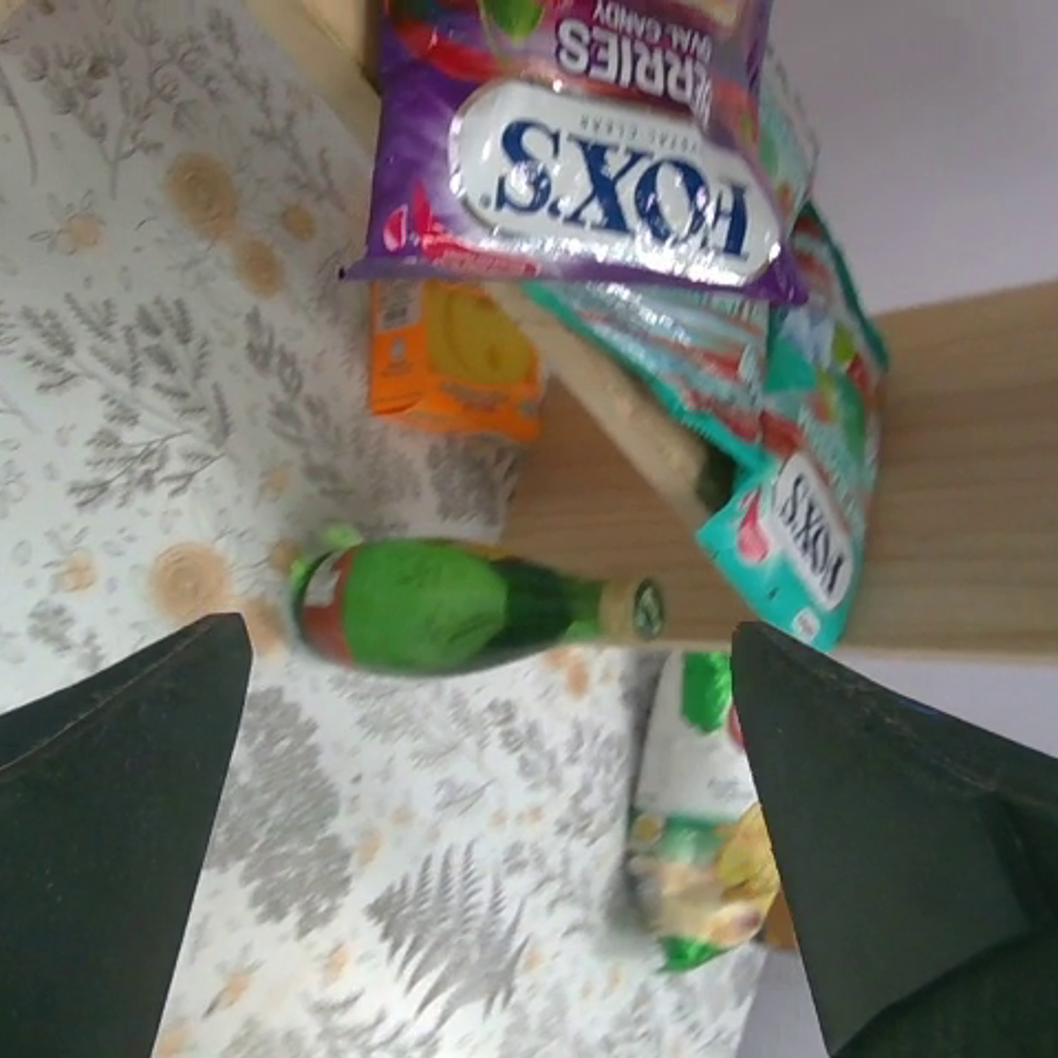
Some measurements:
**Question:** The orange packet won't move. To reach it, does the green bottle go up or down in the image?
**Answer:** up

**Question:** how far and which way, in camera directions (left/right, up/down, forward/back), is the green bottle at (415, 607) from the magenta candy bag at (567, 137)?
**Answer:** left: 0.051 m, down: 0.121 m, forward: 0.187 m

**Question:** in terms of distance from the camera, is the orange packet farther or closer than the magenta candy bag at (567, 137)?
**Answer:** farther

